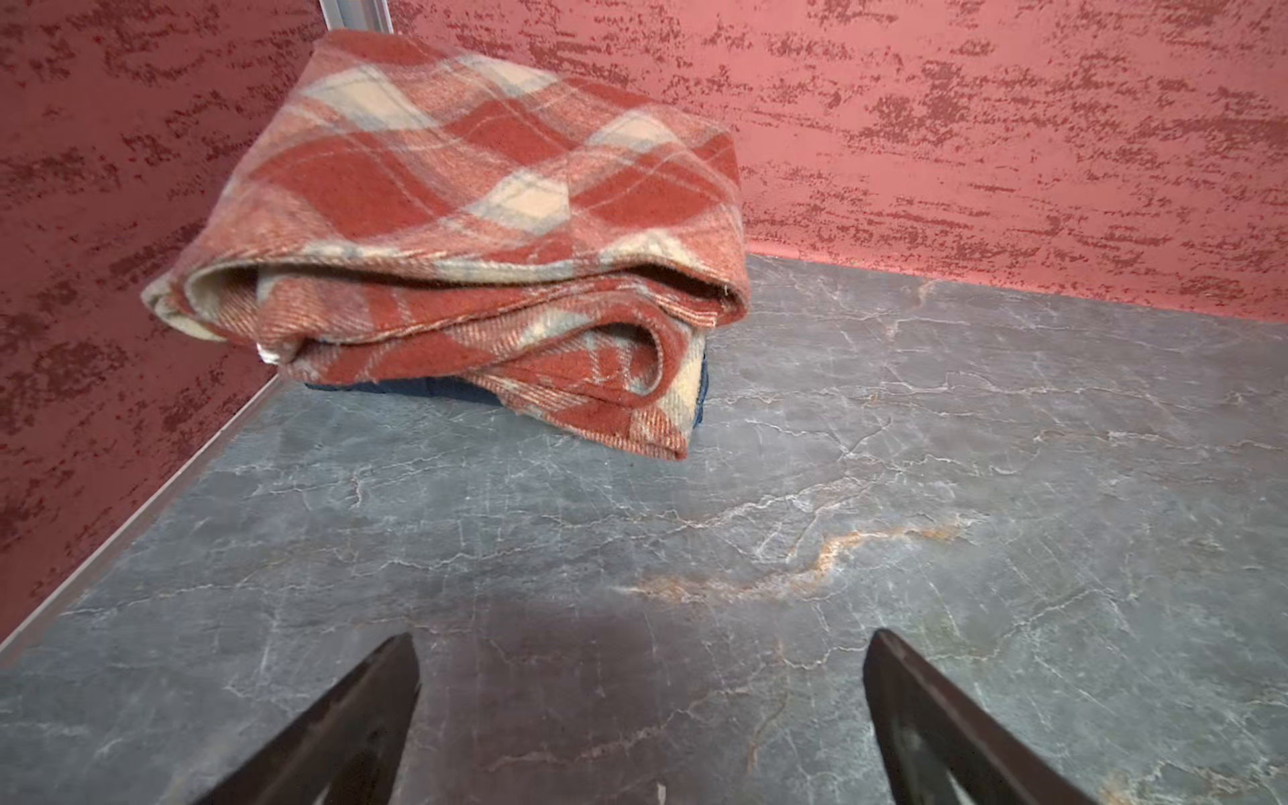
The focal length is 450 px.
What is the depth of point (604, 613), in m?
0.188
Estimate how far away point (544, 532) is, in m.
0.211
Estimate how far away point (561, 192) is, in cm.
20.1
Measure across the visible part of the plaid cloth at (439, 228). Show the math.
True size: about 18.9 cm
Opposite edges: (230, 179), (745, 300)
Apparent size = sqrt((745 - 230)^2 + (300 - 179)^2) = 529 px
